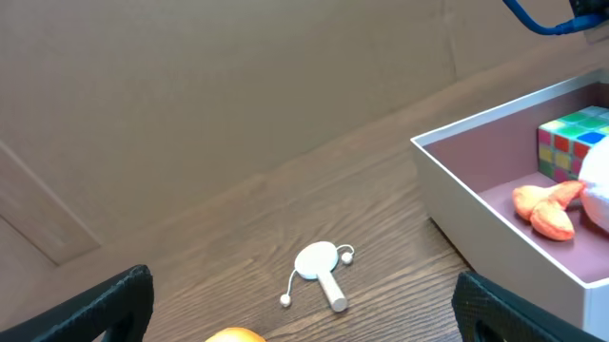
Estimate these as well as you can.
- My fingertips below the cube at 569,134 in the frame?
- yep
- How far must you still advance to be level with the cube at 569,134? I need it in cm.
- approx. 19.2 centimeters
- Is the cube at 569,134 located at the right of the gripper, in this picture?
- yep
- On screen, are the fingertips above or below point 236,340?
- above
